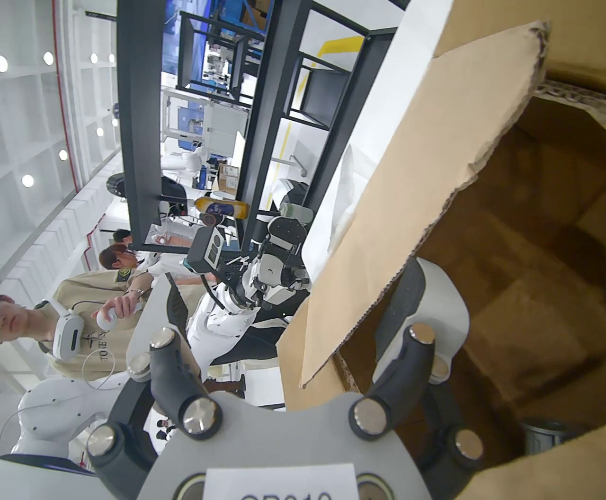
Question: Determine whether point column 67, row 341 is positioned at a distance of less than 380 mm from the camera. Answer yes or no.
Answer: No

Question: Determine whether point column 129, row 35 is positioned at a distance of less than 300 mm from the camera. Answer yes or no.
Answer: No

Question: Determine whether point column 513, row 302 is positioned at a distance of less than 100 mm from the camera. Answer yes or no.
Answer: No

Question: Determine whether point column 379, row 395 is positioned at a distance of less than 100 mm from the camera. Answer yes or no.
Answer: Yes

